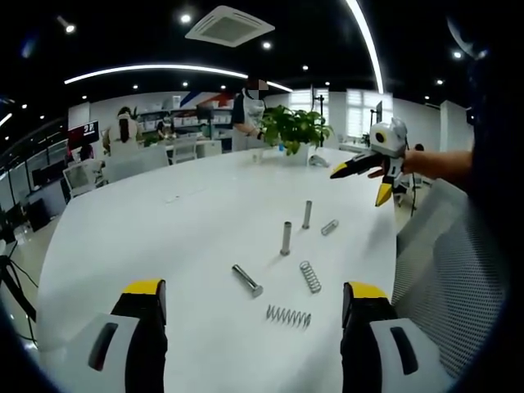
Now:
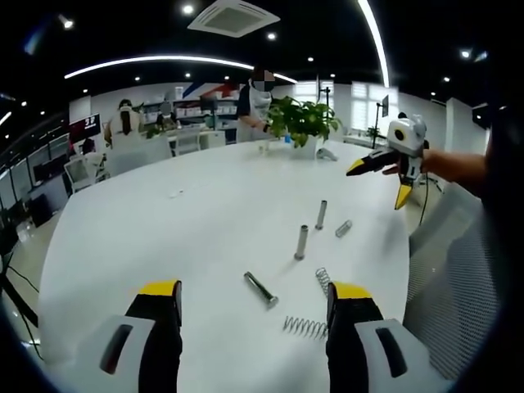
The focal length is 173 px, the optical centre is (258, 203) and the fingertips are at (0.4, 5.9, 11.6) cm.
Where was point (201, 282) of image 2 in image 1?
[192, 275]
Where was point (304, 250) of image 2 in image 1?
[288, 246]
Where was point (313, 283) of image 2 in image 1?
[297, 276]
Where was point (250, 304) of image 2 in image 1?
[236, 294]
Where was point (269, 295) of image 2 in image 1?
[254, 284]
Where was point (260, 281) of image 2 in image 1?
[247, 272]
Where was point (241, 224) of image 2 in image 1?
[231, 225]
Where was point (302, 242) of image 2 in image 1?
[286, 238]
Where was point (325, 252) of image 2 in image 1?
[311, 249]
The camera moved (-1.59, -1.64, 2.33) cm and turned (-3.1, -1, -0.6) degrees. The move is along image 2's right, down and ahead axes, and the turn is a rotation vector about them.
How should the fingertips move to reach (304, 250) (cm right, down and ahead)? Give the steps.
Match in image 1: (288, 246)
Lens distortion: small
Corrected for the turn = (288, 246) rotated by (3.1, 1, 0.6) degrees = (290, 237)
Disparity in x = 290 - 304 = -14 px
Pixels from centre = 290 - 258 = 32 px
Depth = (focal length · move right - pixels from centre · move ahead) / disparity = (173 · (-1.59) - 32 · 2.33) / (-14) = (-275.07 - 74.56) / (-14) = -349.63 / (-14) = 25.0 cm
Right of the camera ≈ 7.0 cm
Down from the camera ≈ 7.3 cm
From the fingertips = (right, down, depth) - fingertips = (7.0, 7.3, 25.0) - (0.4, 5.9, 11.6) = (6.6, 1.4, 13.4) cm
If I closed now, would that point be between the fingertips? no
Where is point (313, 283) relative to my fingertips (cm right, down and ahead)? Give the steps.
Match in image 1: (297, 276)
Lens distortion: too large to triangulate
Estimated depth ≈ 20.8 cm
Right of the camera ≈ 7.5 cm
Down from the camera ≈ 10.9 cm
From the fingertips = (right, down, depth) - fingertips = (7.5, 10.9, 20.8) - (0.4, 5.9, 11.6) = (7.1, 5.0, 9.2) cm
If I closed now, would that point be between the fingertips? no
